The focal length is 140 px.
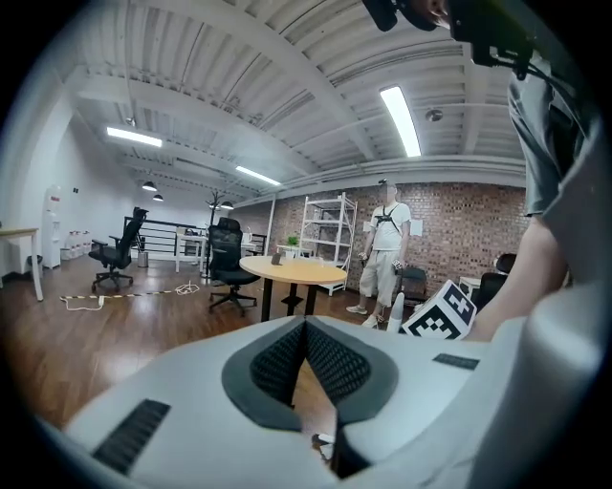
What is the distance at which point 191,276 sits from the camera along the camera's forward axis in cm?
357.3

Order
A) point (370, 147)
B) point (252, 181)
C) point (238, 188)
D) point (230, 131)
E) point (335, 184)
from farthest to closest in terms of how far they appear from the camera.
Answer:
point (238, 188) > point (252, 181) > point (335, 184) > point (370, 147) > point (230, 131)

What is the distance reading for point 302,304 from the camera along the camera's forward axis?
3314mm

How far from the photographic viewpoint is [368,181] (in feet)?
14.933

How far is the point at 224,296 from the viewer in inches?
107.91

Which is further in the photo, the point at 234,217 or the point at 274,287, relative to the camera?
the point at 234,217

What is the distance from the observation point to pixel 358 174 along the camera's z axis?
14.425 feet

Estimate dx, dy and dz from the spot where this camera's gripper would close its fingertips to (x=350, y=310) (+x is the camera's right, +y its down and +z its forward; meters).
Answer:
(0.944, 1.533, 3.047)

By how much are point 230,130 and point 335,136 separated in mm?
2840

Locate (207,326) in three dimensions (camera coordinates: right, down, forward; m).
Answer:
(-1.572, 1.281, 1.789)

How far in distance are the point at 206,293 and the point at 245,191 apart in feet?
24.563

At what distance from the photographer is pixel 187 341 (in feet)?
4.408

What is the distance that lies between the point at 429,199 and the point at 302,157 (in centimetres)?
439.9

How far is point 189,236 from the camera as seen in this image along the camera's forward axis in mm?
3825

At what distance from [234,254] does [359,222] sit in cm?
384.8

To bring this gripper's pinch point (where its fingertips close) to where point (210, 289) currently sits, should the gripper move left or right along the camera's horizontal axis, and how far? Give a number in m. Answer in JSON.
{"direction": "left", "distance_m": 2.436}

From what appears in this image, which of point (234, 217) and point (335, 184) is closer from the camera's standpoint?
point (335, 184)

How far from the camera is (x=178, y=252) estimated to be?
3632 mm

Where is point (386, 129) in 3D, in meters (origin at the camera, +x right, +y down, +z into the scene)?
(1.957, -2.916, 2.868)

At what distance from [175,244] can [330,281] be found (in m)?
6.454

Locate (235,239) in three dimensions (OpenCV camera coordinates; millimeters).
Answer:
(-1585, -91, 2902)

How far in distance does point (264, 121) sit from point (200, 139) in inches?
106.83

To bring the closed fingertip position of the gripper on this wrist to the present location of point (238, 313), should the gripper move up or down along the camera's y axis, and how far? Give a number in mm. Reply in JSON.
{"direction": "down", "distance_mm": 1253}

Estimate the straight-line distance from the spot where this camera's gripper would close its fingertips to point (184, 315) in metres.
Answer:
2.955

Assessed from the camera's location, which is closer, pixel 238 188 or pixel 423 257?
pixel 423 257

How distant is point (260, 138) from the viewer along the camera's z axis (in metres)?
3.542

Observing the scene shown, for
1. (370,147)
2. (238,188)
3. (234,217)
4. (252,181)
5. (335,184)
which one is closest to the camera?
(370,147)
